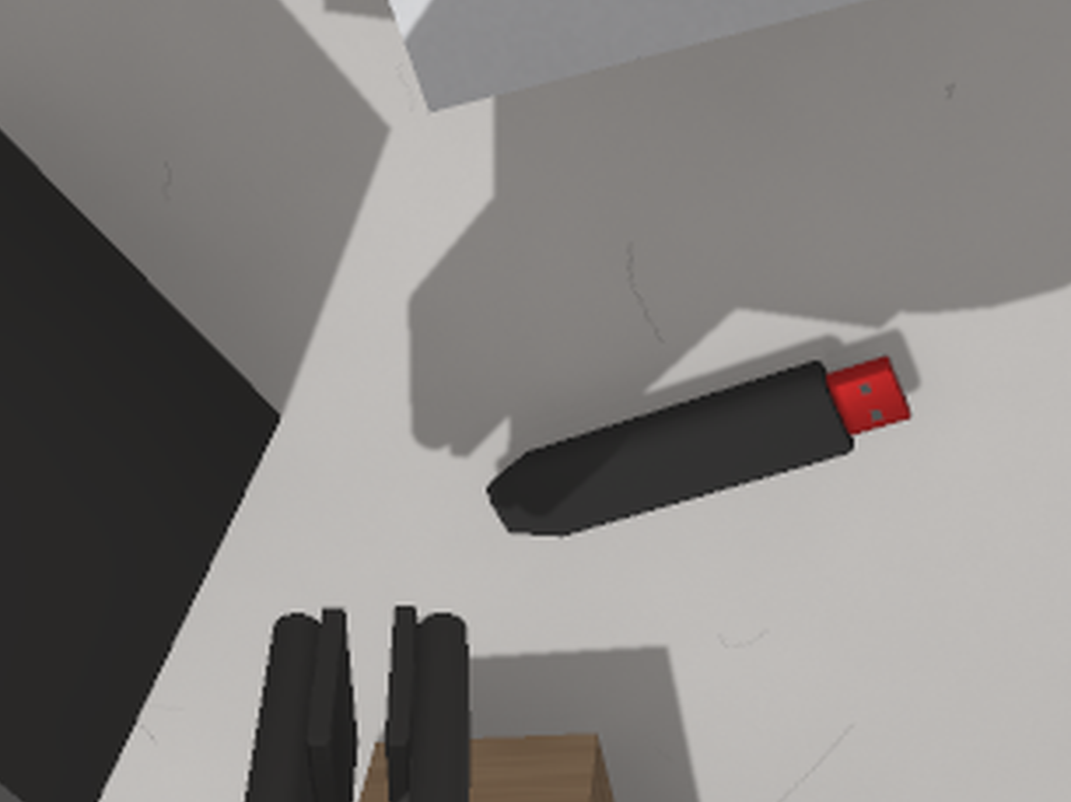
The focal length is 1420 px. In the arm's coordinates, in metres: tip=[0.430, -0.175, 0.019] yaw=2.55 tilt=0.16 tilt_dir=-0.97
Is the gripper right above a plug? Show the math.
Plug: at (698, 446)
Going straight down, the gripper lands at: (428, 498)
Offset right in the picture ≈ 0.032 m
Offset up in the picture ≈ 0.015 m
Picture right, in the arm's axes = (cos(yaw), sin(yaw)) = (cos(2.55), sin(2.55)) = (-0.830, 0.558)
Picture up, in the arm's axes = (-sin(yaw), cos(yaw)) = (-0.558, -0.830)
Move = offset right × picture right + offset up × picture up = 0.032 × (-0.830, 0.558) + 0.015 × (-0.558, -0.830) = (-0.035, 0.005) m
Target = tip + move = (0.430, -0.175) + (-0.035, 0.005) = (0.395, -0.170) m
Distance to move = √((-0.035)² + 0.005²) = 0.035 m
Lined up (within 0.02 m)? 0.035 ≥ 0.02, so no
